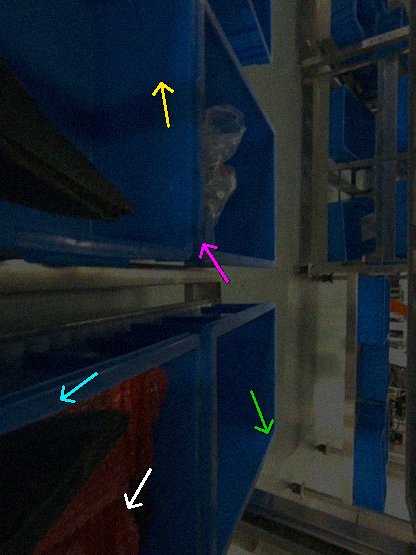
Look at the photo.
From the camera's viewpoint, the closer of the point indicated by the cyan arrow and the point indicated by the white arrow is the point indicated by the cyan arrow.
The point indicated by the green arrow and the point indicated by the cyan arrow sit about 0.763 m from each other.
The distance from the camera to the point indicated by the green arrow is 0.894 m.
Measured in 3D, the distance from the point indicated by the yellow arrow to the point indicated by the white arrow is 0.531 m.
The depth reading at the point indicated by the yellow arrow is 0.450 m.
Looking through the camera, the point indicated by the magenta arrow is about 0.461 m away.
